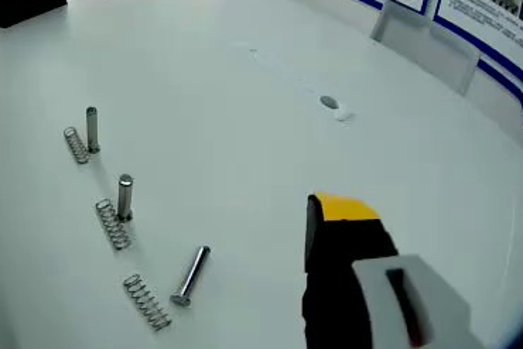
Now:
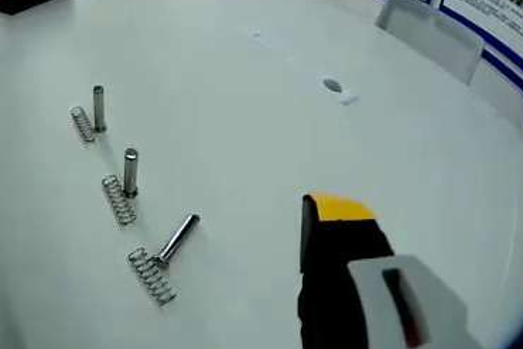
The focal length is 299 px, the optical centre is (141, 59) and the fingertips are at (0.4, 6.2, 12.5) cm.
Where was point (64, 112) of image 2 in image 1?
[57, 132]
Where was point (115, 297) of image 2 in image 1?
[110, 322]
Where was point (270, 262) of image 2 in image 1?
[270, 282]
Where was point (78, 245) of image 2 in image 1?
[72, 269]
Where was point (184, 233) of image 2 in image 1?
[197, 267]
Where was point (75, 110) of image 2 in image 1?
[68, 131]
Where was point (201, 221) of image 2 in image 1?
[212, 251]
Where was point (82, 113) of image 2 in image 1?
[75, 134]
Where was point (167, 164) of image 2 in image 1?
[162, 187]
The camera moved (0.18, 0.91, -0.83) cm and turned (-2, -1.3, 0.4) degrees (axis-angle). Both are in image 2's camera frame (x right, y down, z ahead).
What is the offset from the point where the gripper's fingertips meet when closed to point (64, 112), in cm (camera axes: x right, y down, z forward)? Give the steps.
In image 1: (57, 132)
Lens distortion: small
Without the rotation = (57, 132) rotated by (2, 1.3, -0.4) degrees = (65, 121)
Shift in y = 121 - 112 = 9 px, too small to triangulate
Estimated depth: about 36.8 cm
Right of the camera: about -9.8 cm
Down from the camera: about 6.7 cm
From the fingertips = (right, down, depth) - fingertips = (-9.8, 6.7, 36.8) - (0.4, 6.2, 12.5) = (-10.2, 0.5, 24.3) cm
If I closed now, would that point be between the fingertips? no
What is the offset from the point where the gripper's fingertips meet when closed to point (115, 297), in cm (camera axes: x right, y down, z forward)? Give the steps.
In image 1: (110, 322)
Lens distortion: too large to triangulate
Estimated depth: about 17.2 cm
Right of the camera: about -2.0 cm
Down from the camera: about 18.0 cm
From the fingertips = (right, down, depth) - fingertips = (-2.0, 18.0, 17.2) - (0.4, 6.2, 12.5) = (-2.4, 11.8, 4.7) cm
If I closed now, would that point be between the fingertips? no
